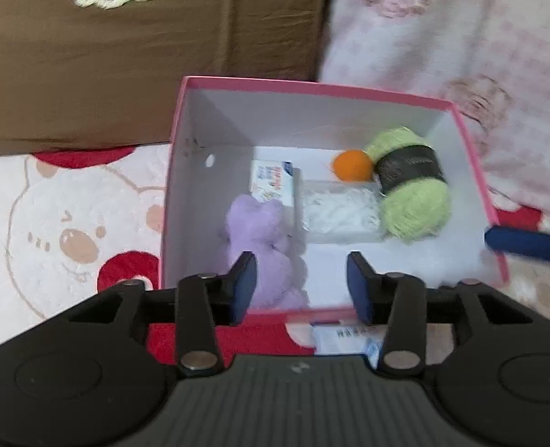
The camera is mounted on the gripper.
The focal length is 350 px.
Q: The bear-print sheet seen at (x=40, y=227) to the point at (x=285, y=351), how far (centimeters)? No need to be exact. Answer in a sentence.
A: distance from the bear-print sheet seen at (x=40, y=227) to the point at (x=285, y=351) is roughly 29 cm
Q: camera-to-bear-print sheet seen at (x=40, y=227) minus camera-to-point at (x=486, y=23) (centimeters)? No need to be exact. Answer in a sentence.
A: Behind the point at (x=486, y=23), at a greater camera distance, sits the bear-print sheet seen at (x=40, y=227), by 6 cm.
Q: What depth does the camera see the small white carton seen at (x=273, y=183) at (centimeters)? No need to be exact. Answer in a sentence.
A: The estimated depth of the small white carton seen at (x=273, y=183) from the camera is 36 cm.
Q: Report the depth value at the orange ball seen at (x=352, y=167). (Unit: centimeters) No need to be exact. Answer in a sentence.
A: The distance between the lens and the orange ball seen at (x=352, y=167) is 36 cm.
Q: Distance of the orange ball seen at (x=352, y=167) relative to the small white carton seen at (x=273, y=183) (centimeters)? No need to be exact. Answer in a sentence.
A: As the crow flies, the small white carton seen at (x=273, y=183) to the orange ball seen at (x=352, y=167) is 9 cm.
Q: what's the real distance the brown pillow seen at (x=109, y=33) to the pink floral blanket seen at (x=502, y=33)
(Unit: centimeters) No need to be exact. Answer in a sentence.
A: A string stretched from the brown pillow seen at (x=109, y=33) to the pink floral blanket seen at (x=502, y=33) would measure 42 cm.
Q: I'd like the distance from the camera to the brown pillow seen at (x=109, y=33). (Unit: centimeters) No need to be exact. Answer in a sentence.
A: The picture puts the brown pillow seen at (x=109, y=33) at a depth of 28 cm.
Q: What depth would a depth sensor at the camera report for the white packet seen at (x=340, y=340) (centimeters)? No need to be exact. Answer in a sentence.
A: The camera is separated from the white packet seen at (x=340, y=340) by 31 cm.
